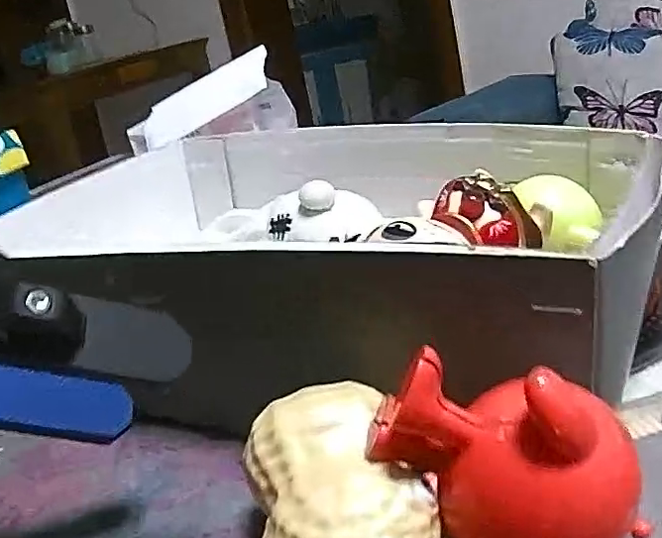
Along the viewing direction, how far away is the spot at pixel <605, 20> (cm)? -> It's 169.3 cm away.
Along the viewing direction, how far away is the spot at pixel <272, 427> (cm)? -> It's 18.5 cm away.
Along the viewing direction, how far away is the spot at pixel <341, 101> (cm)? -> It's 355.1 cm away.
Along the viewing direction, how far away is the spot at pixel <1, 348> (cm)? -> It's 14.4 cm away.
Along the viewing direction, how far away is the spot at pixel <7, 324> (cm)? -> It's 14.0 cm away.
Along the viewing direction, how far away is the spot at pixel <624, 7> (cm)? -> It's 168.8 cm away.
